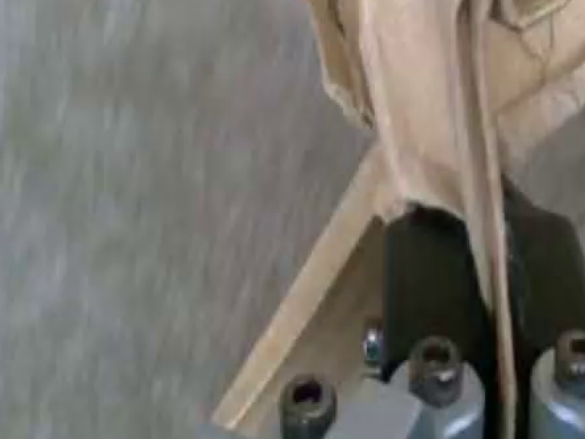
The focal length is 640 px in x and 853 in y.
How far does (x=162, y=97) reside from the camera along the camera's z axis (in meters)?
0.156

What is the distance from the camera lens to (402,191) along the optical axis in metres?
0.121

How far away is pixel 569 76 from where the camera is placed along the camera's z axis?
11.8 centimetres

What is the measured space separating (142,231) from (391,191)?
62mm

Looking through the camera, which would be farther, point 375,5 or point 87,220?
point 87,220

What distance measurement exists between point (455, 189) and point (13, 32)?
0.109 metres

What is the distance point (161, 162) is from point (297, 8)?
41 millimetres

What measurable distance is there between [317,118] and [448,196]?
0.043m

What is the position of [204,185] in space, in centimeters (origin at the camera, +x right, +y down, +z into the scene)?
(-1.9, -0.6, 15.4)

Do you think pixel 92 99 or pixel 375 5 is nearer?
pixel 375 5

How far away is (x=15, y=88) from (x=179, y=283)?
0.170 feet

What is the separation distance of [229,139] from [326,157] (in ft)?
0.075

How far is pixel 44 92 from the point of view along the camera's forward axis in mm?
160

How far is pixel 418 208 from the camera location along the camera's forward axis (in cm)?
12.2

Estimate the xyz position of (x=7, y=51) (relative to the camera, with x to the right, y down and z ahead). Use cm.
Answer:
(-6.5, -3.0, 16.3)

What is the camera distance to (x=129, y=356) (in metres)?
0.154

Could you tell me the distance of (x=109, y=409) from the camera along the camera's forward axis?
15.4 cm

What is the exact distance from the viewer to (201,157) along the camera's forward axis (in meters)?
0.154

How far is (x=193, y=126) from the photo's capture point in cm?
15.5

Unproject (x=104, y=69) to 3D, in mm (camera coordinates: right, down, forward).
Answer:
(-43, -26, 158)
